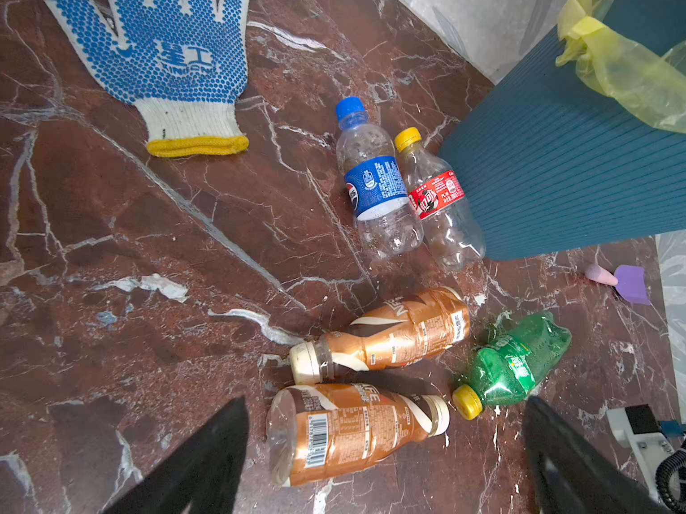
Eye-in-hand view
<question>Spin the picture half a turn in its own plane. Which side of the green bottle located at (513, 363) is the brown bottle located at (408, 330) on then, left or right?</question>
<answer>Right.</answer>
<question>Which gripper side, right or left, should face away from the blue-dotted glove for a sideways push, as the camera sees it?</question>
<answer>Right.</answer>
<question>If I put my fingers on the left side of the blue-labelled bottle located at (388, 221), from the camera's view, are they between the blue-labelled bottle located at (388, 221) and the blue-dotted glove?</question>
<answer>Yes.</answer>
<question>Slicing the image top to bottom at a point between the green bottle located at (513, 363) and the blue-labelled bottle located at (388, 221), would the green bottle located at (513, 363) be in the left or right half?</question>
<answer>Right.</answer>
